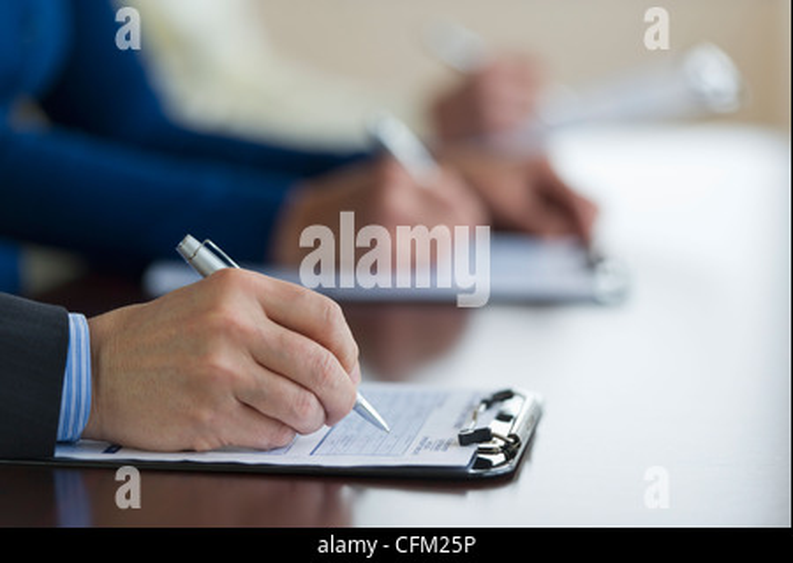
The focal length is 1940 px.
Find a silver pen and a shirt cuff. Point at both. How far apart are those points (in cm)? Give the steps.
Silver pen: pixel (221, 262), depth ≈ 101.9 cm
Shirt cuff: pixel (76, 382), depth ≈ 99.8 cm
Difference across the image ≈ 9.5 cm
Depth difference = 101.9 - 99.8 = 2.1 cm
Straight-line distance = √(difference across the image² + depth difference²) = √(9.5² + 2.1²) = 9.7 cm
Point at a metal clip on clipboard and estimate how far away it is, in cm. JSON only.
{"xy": [501, 429], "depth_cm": 102.5}
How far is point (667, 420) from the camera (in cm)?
109.7
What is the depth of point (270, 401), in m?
0.986
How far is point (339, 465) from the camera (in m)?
0.978
